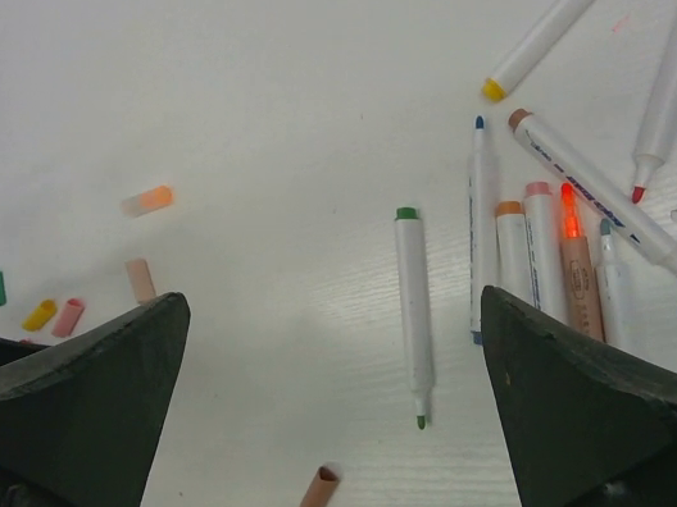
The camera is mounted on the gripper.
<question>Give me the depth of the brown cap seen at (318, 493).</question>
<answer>27.6 centimetres or so.</answer>
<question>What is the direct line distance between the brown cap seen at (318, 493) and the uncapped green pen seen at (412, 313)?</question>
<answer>11.2 centimetres</answer>
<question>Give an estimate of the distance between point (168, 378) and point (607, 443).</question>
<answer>Around 10.4 centimetres.</answer>
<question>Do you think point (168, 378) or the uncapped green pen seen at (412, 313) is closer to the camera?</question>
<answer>I'd say point (168, 378).</answer>
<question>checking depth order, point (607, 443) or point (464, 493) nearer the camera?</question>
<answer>Point (607, 443) is in front.</answer>
